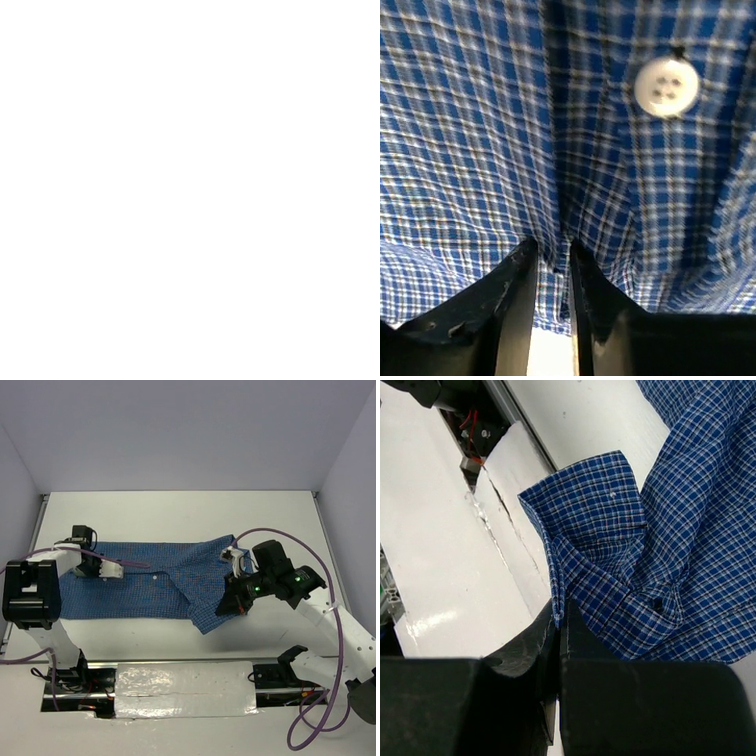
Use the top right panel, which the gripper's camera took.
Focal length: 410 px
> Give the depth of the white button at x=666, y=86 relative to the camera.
0.088 metres
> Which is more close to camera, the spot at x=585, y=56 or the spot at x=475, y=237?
the spot at x=585, y=56
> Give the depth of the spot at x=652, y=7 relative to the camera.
0.078 metres
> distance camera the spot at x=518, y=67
0.095 metres
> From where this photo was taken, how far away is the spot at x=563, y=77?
0.097 metres
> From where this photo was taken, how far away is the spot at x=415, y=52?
0.103 metres
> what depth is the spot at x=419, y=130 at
0.121 metres
